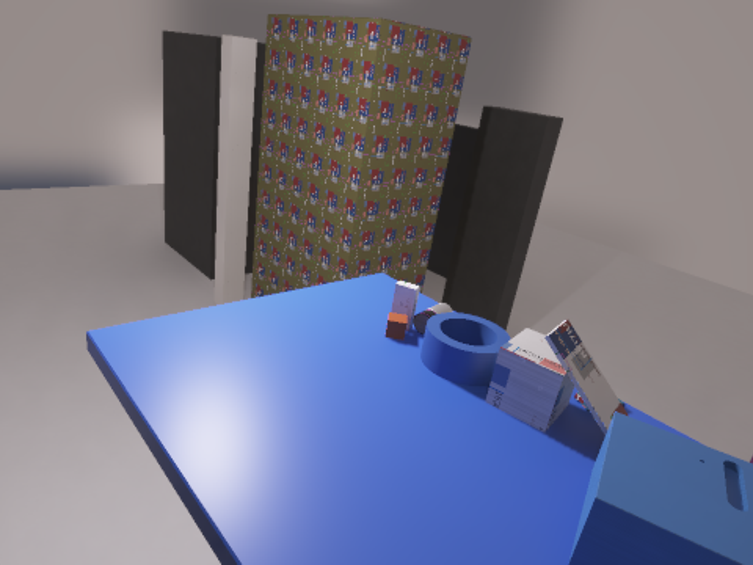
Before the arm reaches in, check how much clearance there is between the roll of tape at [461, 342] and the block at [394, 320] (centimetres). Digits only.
3.1
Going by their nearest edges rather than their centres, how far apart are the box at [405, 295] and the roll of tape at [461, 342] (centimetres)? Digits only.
4.2
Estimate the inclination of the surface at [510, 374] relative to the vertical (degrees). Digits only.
0
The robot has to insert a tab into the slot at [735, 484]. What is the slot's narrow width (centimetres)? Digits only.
1.4
